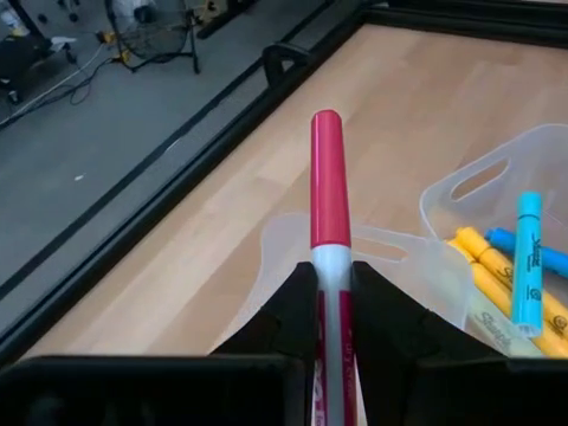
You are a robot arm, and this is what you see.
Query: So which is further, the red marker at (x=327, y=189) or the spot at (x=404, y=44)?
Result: spot at (x=404, y=44)
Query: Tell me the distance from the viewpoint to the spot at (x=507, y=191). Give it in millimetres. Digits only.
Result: 314
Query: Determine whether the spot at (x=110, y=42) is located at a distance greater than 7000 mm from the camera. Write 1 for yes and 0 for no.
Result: 0
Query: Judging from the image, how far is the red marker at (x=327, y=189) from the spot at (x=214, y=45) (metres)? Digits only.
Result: 3.214
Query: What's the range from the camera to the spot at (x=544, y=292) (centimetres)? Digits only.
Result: 26.3
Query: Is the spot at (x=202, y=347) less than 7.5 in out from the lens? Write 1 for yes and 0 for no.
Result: 0
